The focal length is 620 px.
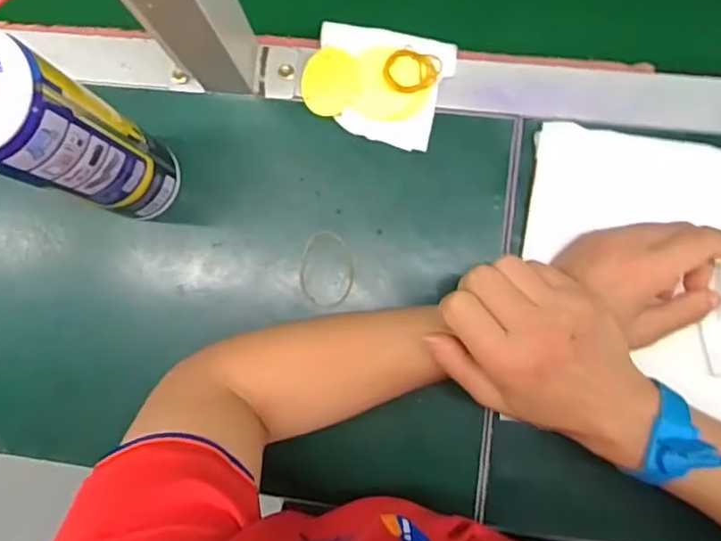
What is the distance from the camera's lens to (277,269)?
47.0 cm

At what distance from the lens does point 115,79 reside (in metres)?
0.480

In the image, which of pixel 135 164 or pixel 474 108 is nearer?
pixel 135 164

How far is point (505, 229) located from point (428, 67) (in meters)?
0.132

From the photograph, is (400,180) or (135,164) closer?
(135,164)

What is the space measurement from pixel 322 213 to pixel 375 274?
0.062 m

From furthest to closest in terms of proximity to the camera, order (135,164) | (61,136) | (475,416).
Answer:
1. (475,416)
2. (135,164)
3. (61,136)

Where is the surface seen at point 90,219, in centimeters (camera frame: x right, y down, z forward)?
(-21.6, -4.1, 48.0)

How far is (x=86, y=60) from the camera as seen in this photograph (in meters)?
0.477

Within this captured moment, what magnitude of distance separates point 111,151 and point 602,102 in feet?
1.147

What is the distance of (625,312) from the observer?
0.380m

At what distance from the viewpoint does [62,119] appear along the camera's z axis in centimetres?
30.4

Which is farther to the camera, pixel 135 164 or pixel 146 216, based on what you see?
pixel 146 216

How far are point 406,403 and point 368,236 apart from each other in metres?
0.126

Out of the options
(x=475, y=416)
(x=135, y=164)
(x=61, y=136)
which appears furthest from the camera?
(x=475, y=416)

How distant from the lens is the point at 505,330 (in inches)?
13.97

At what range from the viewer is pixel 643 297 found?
38.1 cm

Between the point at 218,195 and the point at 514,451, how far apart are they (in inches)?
12.21

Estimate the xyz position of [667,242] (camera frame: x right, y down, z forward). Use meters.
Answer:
(0.182, -0.017, 0.377)

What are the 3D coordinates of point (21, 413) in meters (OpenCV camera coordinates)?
(-0.264, 0.111, 0.467)

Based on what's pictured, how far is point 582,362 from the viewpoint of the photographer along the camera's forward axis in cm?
35.4

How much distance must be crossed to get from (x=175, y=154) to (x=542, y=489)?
0.389 metres

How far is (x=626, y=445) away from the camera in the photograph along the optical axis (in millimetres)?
369
